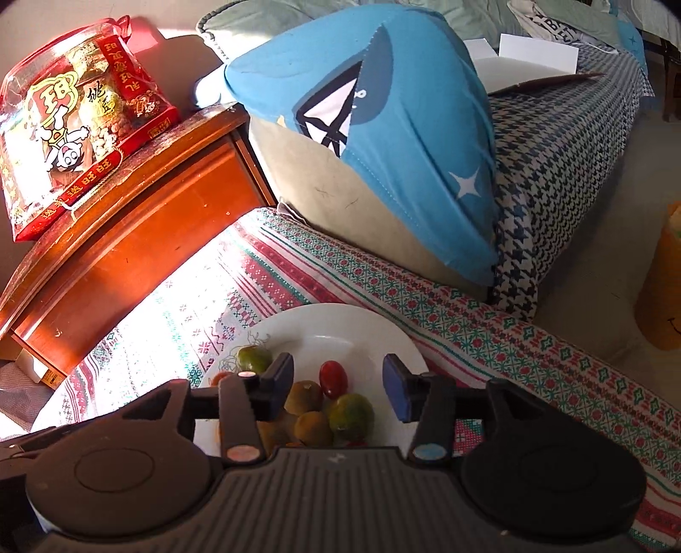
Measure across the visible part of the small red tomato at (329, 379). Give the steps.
Real size ≈ 2.1 cm
Edge pixels: (320, 385), (345, 372)
Size in the image = √((345 - 320)² + (385 - 372)²) = 28 px
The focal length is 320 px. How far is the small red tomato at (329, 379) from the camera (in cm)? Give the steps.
Distance = focal length · real size / size in the image = 320 · 2.1 / 28 = 24.0 cm
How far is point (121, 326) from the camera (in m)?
0.362
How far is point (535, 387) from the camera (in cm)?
17.4
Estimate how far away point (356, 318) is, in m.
0.258
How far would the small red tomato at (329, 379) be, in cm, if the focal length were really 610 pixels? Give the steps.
Distance = focal length · real size / size in the image = 610 · 2.1 / 28 = 45.8 cm
